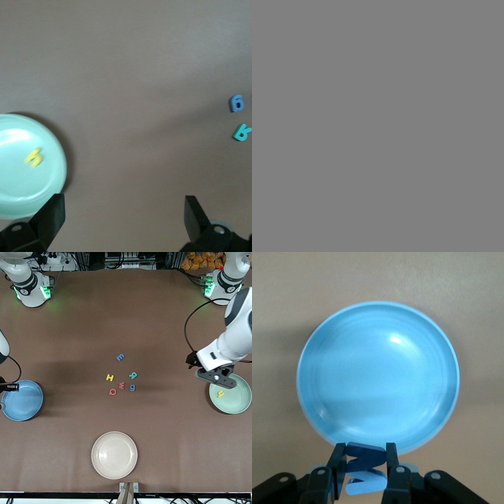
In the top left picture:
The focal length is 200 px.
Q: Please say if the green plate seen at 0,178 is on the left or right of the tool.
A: Left
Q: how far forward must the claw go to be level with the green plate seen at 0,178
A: 22.4 centimeters
